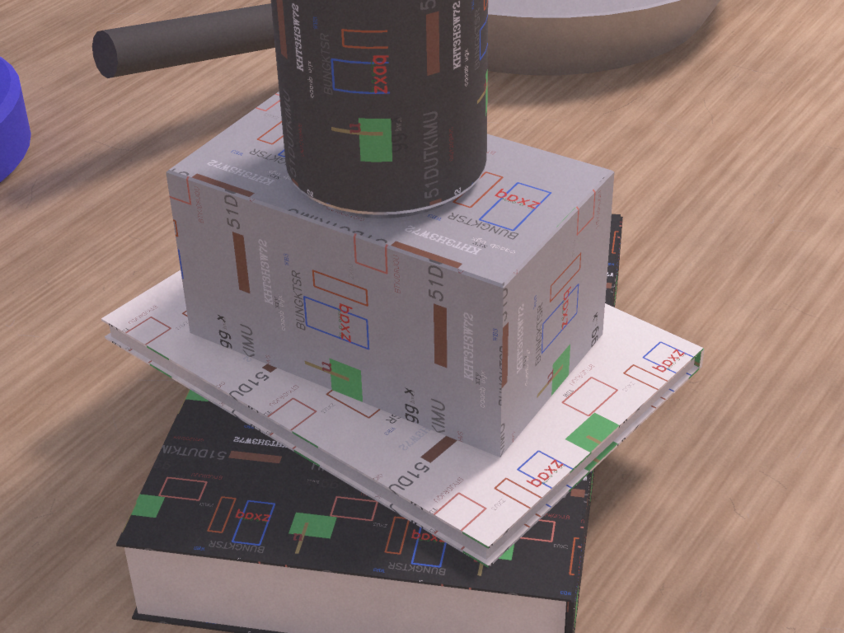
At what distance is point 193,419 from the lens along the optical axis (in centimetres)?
50.1

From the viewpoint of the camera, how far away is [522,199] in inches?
18.22

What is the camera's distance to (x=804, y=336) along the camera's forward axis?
0.588 metres

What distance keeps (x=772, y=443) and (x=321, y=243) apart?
0.194 m

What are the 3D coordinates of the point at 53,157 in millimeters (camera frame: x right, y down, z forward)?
(-182, -78, 711)

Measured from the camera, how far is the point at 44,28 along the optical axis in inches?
32.45

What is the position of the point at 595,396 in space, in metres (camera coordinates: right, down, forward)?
(0.059, 0.027, 0.492)

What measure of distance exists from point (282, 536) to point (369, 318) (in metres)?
0.075

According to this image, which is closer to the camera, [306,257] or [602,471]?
[306,257]

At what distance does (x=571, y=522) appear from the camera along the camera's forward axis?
0.459 metres

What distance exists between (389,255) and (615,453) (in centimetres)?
14.0

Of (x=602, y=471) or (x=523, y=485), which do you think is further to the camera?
(x=602, y=471)

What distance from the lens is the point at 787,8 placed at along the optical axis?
825 millimetres

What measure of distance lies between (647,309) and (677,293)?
0.018 meters

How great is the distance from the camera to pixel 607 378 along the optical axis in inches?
19.66

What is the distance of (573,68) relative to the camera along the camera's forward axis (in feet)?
2.505

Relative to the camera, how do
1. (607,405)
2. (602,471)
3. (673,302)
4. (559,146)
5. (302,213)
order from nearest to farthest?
1. (302,213)
2. (607,405)
3. (602,471)
4. (673,302)
5. (559,146)

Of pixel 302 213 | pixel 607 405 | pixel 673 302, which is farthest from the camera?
pixel 673 302

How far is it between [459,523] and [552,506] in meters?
0.035

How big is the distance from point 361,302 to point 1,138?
11.48 inches

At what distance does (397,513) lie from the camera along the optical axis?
18.23 inches

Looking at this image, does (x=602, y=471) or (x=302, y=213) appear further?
(x=602, y=471)

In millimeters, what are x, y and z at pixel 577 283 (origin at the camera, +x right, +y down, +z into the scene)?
(52, -11, 479)
